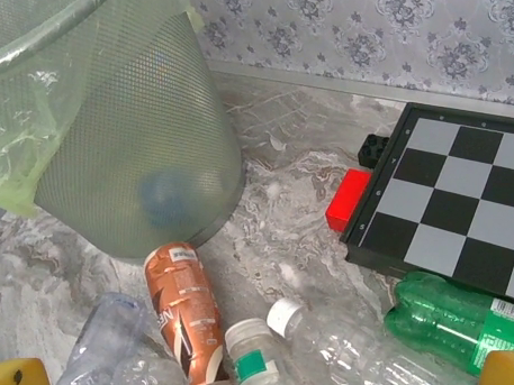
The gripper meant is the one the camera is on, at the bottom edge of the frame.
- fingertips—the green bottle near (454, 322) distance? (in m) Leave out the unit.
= 0.269
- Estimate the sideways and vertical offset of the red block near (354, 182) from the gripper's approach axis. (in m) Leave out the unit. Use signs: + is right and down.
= (0.095, 0.091)
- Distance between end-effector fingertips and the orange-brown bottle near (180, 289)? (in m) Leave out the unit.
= 0.316
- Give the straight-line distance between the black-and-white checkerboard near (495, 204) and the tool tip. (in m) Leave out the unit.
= 0.348
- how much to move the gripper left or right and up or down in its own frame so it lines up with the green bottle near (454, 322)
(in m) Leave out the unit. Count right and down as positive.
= (0.141, 0.138)
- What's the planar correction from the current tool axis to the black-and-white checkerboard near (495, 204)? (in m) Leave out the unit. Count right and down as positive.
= (0.202, 0.084)
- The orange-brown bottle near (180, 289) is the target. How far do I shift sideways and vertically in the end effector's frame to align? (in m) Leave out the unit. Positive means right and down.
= (-0.072, 0.163)
